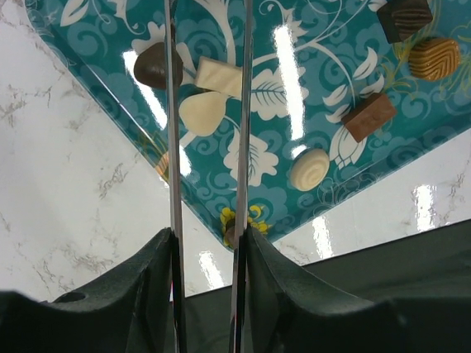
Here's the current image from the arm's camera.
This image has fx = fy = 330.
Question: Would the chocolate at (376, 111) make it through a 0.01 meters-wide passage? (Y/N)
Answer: N

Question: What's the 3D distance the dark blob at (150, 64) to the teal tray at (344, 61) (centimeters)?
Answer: That's roughly 14.3 centimeters.

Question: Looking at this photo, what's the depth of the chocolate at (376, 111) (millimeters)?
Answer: Its depth is about 243 millimeters.

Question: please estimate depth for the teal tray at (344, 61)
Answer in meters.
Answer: 0.239 meters or so.

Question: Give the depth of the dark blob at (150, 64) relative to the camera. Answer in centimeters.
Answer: The camera is 21.7 centimeters from the dark blob at (150, 64).

